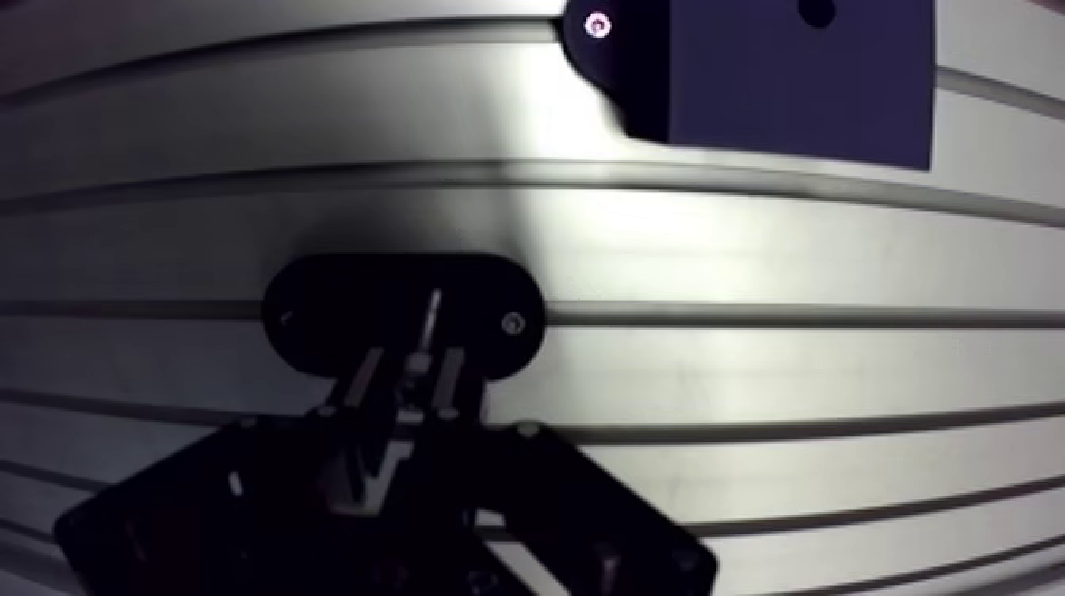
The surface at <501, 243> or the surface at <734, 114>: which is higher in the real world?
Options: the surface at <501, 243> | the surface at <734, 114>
the surface at <734, 114>
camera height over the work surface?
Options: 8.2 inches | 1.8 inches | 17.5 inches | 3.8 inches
8.2 inches
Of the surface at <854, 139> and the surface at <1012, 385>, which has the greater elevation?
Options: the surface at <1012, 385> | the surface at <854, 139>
the surface at <854, 139>
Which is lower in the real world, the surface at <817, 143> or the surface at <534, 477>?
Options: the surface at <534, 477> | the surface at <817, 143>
the surface at <817, 143>
